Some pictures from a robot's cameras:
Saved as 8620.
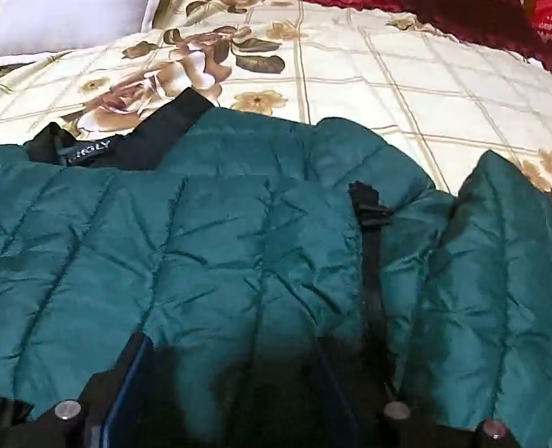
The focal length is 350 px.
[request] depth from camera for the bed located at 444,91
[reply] around 0.356 metres
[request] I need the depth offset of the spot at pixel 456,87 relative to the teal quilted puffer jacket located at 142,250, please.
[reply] around 0.208 metres
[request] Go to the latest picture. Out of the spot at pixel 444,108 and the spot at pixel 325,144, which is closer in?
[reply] the spot at pixel 325,144
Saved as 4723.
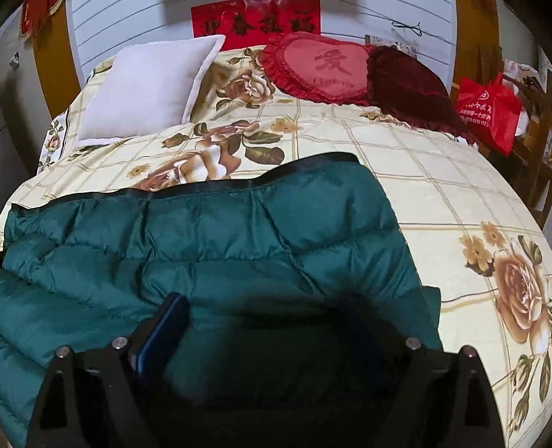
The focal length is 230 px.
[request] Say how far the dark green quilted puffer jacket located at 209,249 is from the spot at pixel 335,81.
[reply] around 0.736 metres
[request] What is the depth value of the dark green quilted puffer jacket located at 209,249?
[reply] around 0.122 metres
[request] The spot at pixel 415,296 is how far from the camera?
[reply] around 0.105 metres
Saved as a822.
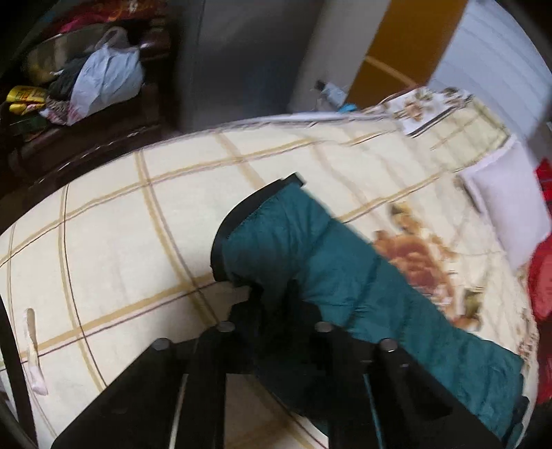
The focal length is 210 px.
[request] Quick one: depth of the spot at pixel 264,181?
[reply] around 0.190 metres
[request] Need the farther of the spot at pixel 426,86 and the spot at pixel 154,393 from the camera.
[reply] the spot at pixel 426,86
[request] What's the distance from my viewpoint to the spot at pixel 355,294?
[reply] around 0.117 metres
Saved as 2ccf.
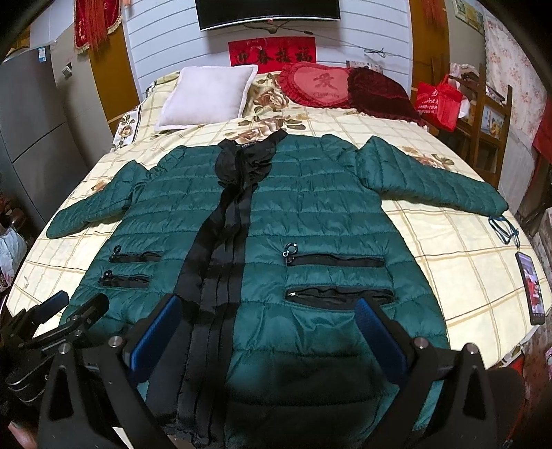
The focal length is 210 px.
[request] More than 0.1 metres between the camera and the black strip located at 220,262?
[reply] yes
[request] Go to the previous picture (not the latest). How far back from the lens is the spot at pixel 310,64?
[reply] around 0.972 metres
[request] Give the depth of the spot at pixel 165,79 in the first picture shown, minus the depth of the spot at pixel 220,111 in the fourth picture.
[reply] -0.389 metres
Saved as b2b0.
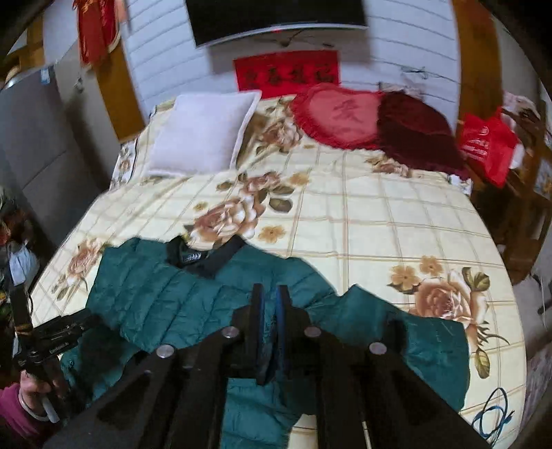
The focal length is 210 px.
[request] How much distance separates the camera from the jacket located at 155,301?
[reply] around 0.289 metres
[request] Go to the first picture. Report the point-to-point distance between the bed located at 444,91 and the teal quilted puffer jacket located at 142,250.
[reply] around 0.371 metres
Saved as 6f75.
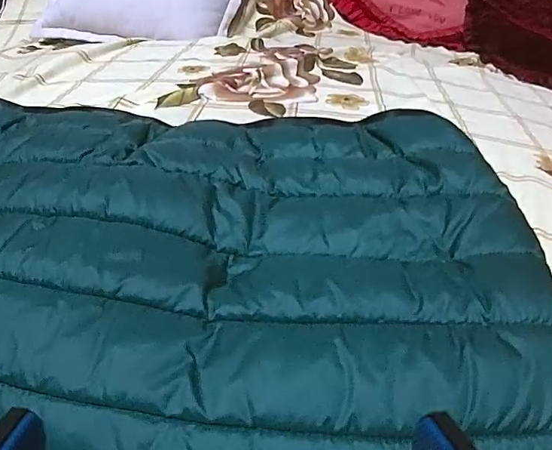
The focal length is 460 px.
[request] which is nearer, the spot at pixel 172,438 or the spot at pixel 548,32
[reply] the spot at pixel 172,438
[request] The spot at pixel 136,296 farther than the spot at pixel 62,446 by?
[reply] around 0.035 metres
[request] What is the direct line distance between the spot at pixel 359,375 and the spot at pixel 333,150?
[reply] around 0.159 metres
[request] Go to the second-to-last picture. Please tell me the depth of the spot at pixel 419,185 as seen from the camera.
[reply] around 0.478 metres
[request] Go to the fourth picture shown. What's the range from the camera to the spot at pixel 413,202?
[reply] around 0.306 metres
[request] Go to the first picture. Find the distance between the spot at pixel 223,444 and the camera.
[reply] around 0.108 metres
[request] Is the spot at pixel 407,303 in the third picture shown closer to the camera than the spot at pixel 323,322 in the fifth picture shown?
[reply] yes
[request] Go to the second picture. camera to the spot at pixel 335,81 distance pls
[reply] around 0.616 metres
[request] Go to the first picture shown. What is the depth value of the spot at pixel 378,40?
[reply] around 0.453 metres
